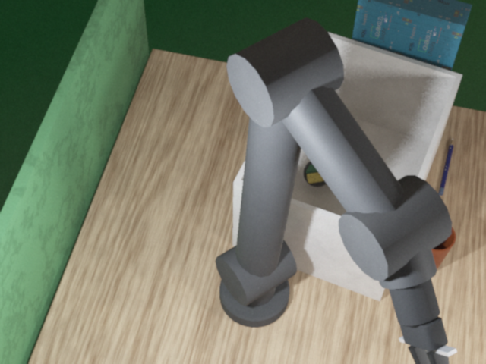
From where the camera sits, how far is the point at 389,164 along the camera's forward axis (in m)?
1.85

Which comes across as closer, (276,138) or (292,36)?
(292,36)

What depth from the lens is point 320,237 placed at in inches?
62.27

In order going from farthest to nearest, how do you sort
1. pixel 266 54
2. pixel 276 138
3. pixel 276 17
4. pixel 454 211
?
pixel 276 17
pixel 454 211
pixel 276 138
pixel 266 54

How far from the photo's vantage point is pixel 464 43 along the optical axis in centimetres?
322.1

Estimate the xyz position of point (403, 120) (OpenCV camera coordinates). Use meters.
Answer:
(0.333, -0.127, 1.857)

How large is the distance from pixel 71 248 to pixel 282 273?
45.8cm

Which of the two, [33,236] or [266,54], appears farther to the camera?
[33,236]

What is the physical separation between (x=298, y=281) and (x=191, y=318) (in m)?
0.21

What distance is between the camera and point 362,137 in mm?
1107

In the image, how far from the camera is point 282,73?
3.443 feet

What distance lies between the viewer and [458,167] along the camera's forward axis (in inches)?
72.80

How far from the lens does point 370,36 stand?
1.73m

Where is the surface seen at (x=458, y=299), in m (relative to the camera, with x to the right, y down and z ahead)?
(0.403, 0.221, 1.679)

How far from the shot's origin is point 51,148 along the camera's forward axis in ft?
5.01

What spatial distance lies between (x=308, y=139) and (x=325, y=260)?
581 mm

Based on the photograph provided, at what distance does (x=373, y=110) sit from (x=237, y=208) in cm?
42.6

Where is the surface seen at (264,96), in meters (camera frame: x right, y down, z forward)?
(0.026, -0.101, 1.057)

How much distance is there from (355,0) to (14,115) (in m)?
1.31

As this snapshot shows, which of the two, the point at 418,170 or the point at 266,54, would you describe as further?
the point at 418,170

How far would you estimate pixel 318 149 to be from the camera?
1.10 meters

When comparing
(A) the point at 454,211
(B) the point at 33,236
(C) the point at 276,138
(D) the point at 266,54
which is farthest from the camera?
(A) the point at 454,211

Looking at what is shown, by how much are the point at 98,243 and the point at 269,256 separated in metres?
0.42
